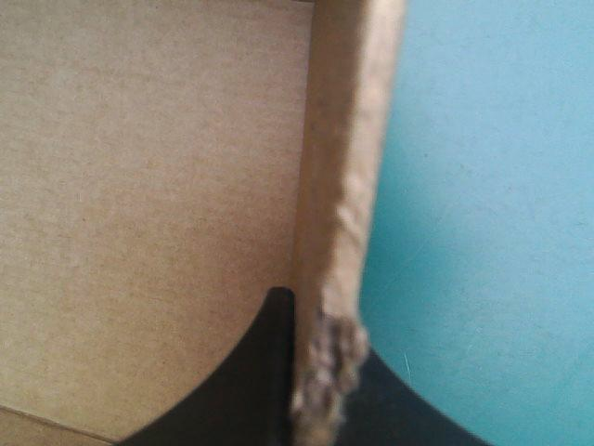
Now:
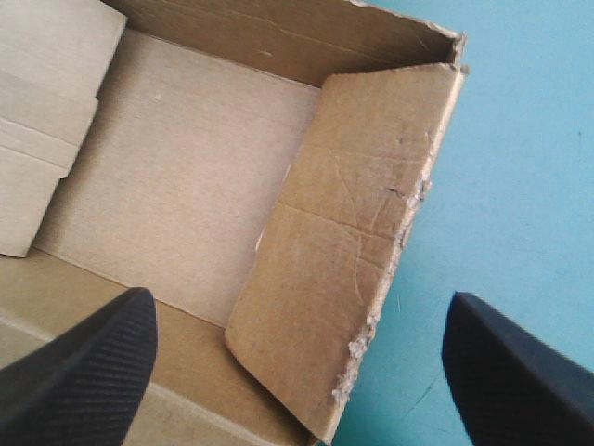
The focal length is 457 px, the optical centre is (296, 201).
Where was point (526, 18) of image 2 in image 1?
out of view
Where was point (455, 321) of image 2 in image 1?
on the gripper
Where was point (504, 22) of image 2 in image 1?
out of view
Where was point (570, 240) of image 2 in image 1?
out of view
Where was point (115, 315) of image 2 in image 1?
on the gripper
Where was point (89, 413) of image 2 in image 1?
on the gripper
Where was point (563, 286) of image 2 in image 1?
out of view
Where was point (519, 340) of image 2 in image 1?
on the gripper
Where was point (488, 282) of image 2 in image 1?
[545, 317]
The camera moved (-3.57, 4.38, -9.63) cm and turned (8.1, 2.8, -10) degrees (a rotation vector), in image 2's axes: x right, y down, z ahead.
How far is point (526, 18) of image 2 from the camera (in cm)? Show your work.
In image 1: out of view, so can't triangulate
Depth by eye ≈ 30.0 cm
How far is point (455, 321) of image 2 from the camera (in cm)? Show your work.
In image 1: it moves with the camera, so can't triangulate
Depth by eye ≈ 11.4 cm
